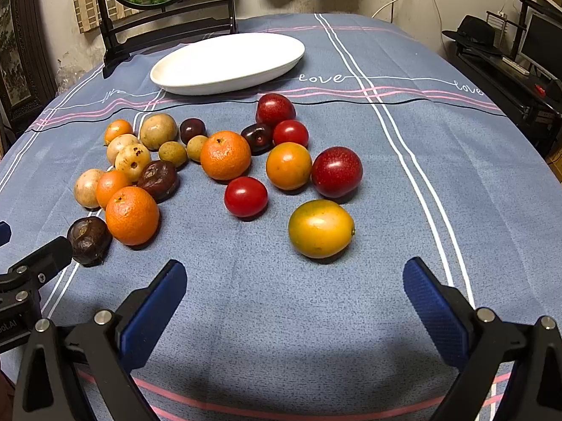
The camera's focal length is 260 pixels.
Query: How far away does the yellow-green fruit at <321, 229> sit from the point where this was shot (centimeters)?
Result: About 15.3cm.
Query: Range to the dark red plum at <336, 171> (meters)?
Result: The depth is 0.185m.
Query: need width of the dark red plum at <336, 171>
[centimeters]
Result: Approximately 4.0cm.
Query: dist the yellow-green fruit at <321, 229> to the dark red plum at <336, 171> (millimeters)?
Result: 50mm or so.
